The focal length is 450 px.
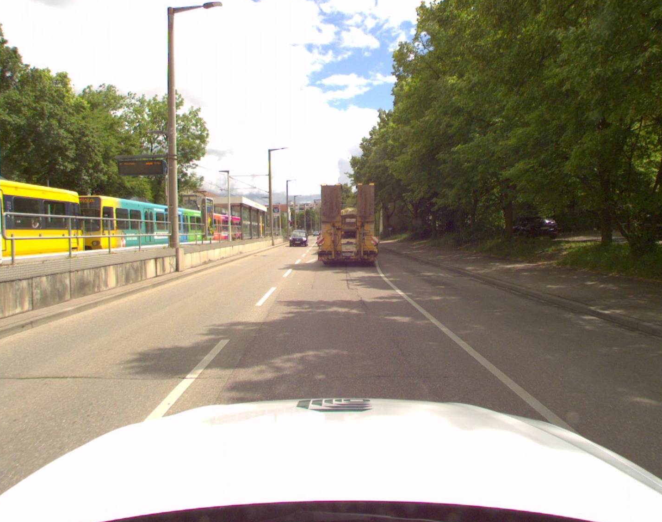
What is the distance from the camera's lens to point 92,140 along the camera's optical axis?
26698 mm

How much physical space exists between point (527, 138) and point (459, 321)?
7.15m

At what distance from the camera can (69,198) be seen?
18925 millimetres

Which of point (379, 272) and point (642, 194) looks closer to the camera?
point (642, 194)

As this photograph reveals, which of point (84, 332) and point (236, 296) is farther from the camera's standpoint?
point (236, 296)

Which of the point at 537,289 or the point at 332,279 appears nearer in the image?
the point at 537,289

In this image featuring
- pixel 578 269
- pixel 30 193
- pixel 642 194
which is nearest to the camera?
pixel 642 194

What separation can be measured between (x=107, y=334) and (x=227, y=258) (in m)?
16.3

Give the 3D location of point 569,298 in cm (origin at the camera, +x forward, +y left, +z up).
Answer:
(916, -480, -73)

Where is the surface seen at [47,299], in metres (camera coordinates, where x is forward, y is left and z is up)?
(8.57, 5.40, -0.70)

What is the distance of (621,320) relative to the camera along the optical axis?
7421mm

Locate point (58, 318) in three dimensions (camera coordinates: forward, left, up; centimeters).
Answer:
(783, 472, -97)

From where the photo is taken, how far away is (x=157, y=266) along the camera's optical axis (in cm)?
1416

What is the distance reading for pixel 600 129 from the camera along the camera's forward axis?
29.0 ft

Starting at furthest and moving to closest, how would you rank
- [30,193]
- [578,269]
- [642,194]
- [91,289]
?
[30,193], [578,269], [642,194], [91,289]

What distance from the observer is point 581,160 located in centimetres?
893

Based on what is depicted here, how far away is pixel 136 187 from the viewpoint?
3593 cm

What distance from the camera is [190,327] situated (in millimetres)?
7165

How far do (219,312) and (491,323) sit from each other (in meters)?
4.80

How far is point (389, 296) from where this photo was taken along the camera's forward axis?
10.5 m

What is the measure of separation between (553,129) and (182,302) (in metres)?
10.2

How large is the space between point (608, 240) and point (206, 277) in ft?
43.6

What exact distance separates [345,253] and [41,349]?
13632 millimetres
